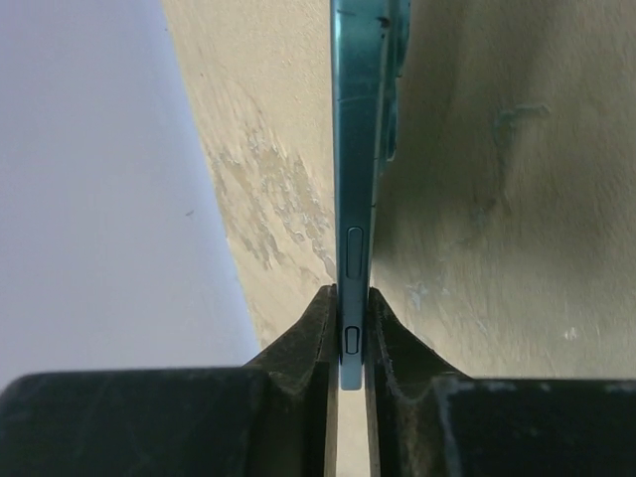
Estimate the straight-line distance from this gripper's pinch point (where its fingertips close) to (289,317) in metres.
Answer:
0.17

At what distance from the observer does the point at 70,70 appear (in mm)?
274

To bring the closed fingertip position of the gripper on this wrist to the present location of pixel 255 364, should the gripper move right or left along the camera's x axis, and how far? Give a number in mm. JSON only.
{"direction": "left", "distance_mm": 24}

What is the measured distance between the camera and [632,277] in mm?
101

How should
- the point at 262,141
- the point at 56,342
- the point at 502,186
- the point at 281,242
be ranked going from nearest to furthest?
1. the point at 502,186
2. the point at 262,141
3. the point at 281,242
4. the point at 56,342

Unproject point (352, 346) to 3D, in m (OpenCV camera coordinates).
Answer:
(0.010, 0.030, 0.119)

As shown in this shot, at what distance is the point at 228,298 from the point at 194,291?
0.03m

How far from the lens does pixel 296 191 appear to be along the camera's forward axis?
0.22 metres

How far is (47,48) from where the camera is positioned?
10.35 inches

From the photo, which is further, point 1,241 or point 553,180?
point 1,241

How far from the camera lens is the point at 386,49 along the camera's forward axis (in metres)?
0.06

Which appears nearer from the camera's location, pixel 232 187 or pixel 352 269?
pixel 352 269

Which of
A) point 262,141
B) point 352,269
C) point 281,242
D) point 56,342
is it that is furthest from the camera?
point 56,342

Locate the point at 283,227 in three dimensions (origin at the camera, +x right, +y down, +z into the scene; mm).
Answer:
(-19, -7, 255)

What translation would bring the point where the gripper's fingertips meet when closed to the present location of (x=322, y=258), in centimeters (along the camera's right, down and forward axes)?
(-0.9, -1.7, 8.6)

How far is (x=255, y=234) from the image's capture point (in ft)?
0.97

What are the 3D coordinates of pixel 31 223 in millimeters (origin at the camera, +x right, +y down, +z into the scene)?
(-183, -10, 292)

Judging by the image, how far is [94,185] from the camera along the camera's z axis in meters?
0.31

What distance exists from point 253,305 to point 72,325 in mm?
134

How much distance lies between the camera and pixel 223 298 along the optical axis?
0.41 metres

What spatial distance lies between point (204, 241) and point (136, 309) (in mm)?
76

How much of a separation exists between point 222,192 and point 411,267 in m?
0.18

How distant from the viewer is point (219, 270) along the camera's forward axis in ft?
1.28

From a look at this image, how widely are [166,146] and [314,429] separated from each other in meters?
0.30

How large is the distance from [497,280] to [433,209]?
3.2cm

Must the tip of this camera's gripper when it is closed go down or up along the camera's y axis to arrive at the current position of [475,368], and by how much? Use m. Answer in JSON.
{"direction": "down", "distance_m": 0.024}

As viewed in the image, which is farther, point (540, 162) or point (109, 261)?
point (109, 261)
